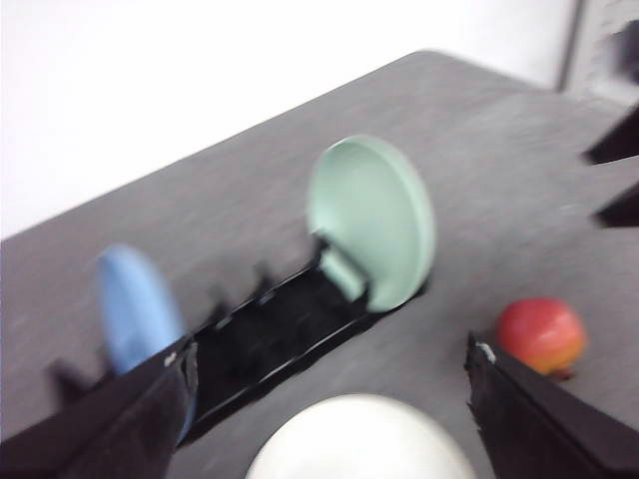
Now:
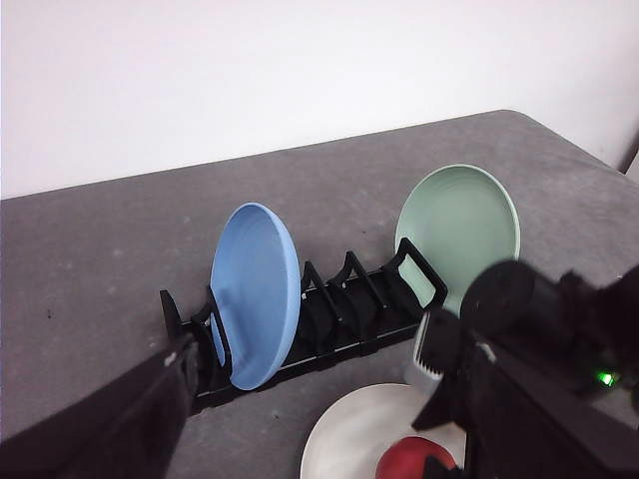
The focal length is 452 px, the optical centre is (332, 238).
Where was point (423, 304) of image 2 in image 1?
[353, 299]
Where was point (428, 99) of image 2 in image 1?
[332, 61]
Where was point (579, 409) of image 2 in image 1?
on the gripper
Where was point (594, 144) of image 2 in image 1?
[525, 61]
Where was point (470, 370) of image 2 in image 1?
on the gripper
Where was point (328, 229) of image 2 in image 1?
[246, 234]
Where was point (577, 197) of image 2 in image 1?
[507, 129]
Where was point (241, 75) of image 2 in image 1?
[107, 90]
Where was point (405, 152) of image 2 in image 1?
[320, 125]
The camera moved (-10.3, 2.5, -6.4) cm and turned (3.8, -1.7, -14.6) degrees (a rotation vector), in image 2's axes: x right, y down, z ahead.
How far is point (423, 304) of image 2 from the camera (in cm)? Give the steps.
Match in image 1: (353, 299)
Lens distortion: small
With the camera's turn undone = (353, 299) rotated by (-3.8, 1.7, 14.6) degrees = (347, 335)
Shift in x = 347 - 423 = -76 px
Pixels from centre = 347 - 332 = 15 px
Depth = (focal length * move right - pixels from centre * move ahead) / shift = (452 * (-10.3) - 15 * (-6.4)) / (-76) = (-4655.6 - (-96)) / (-76) = -4559.6 / (-76) = 60.0 cm
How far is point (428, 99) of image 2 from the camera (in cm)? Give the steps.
Match in image 1: (332, 61)
Lens distortion: small
With the camera's turn undone = (332, 61) rotated by (-3.8, 1.7, 14.6) degrees = (385, 101)
Shift in x = 385 - 428 = -43 px
Pixels from centre = 385 - 332 = 53 px
Depth = (focal length * move right - pixels from centre * move ahead) / shift = (452 * (-10.3) - 53 * (-6.4)) / (-43) = (-4655.6 - (-339.2)) / (-43) = -4316.4 / (-43) = 100.4 cm
